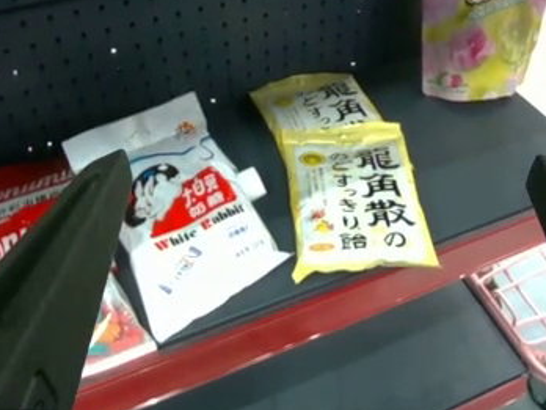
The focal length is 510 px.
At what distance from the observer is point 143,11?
532 mm

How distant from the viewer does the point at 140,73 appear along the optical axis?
1.890ft

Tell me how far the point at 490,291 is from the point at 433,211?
44.4 centimetres

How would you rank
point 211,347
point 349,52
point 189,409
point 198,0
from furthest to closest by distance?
point 189,409 > point 349,52 > point 198,0 > point 211,347

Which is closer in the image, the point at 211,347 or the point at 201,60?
the point at 211,347

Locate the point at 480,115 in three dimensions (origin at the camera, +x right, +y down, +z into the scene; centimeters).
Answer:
(25.6, -10.9, 61.9)

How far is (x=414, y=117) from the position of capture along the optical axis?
617mm

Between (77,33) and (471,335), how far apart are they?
732 mm

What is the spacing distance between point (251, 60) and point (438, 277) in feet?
1.084

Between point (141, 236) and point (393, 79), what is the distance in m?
0.390

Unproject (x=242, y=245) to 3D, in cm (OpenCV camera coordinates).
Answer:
(-2.7, 3.8, 46.8)

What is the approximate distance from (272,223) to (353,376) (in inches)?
16.38

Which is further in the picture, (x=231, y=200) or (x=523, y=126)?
(x=523, y=126)

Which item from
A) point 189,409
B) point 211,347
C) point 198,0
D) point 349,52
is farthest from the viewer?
point 189,409

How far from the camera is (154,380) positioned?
43.6 cm

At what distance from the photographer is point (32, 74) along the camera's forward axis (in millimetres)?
533

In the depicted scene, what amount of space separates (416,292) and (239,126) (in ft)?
0.908

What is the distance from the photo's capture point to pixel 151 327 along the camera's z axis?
1.436ft

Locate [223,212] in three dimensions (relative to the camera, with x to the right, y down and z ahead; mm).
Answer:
(-45, 8, 478)

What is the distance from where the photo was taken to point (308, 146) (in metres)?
0.559

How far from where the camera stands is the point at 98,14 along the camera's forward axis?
518 mm

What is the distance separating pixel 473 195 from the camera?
53.2 cm

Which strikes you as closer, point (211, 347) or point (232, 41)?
point (211, 347)
